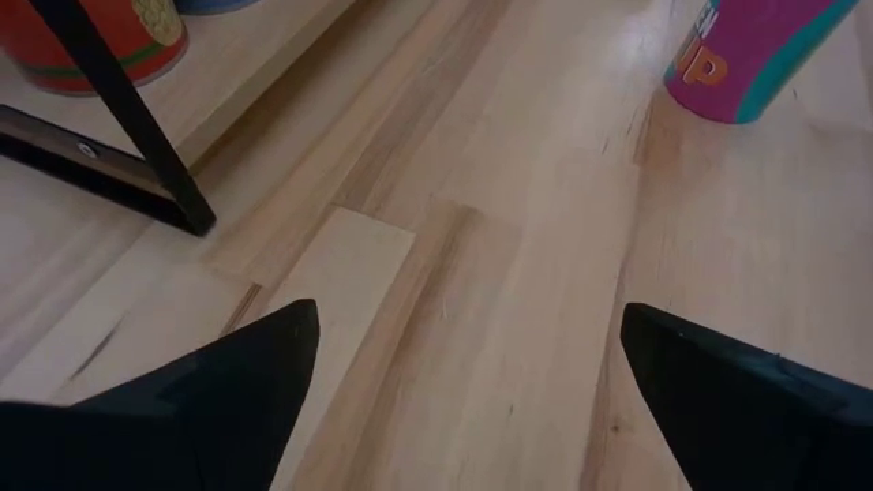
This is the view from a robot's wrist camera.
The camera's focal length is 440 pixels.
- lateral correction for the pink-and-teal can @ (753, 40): Right.
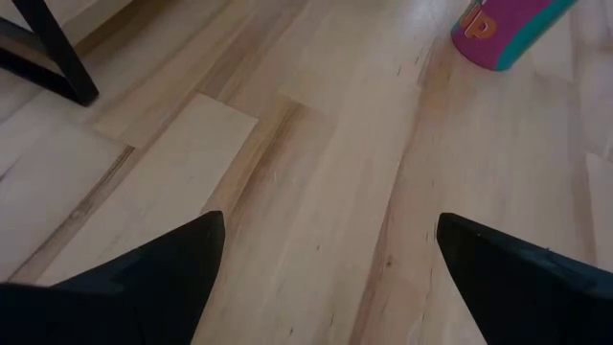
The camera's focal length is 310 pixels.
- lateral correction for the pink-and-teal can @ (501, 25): Right.
